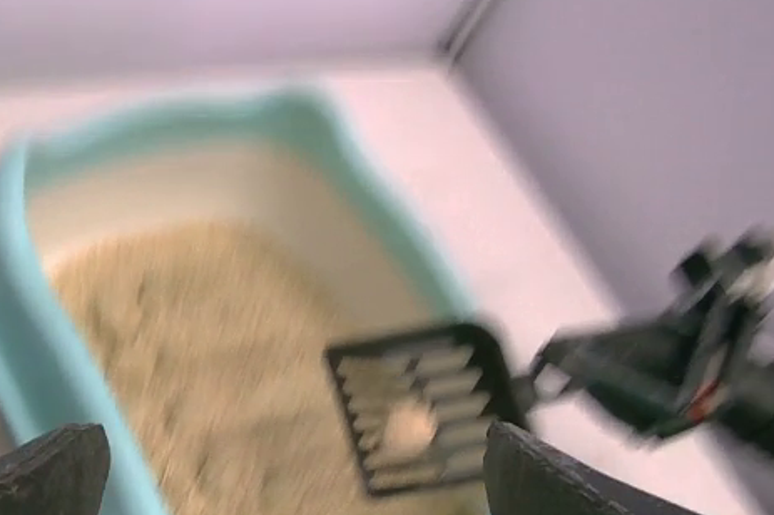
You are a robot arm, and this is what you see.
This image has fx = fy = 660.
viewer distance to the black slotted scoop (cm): 39.0
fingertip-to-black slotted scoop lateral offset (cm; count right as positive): +7.8
